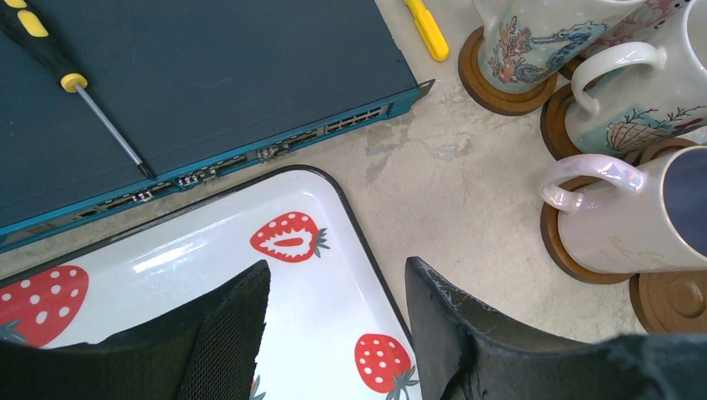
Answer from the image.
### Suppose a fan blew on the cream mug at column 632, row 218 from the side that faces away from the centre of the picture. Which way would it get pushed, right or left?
left

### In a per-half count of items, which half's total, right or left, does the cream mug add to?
right

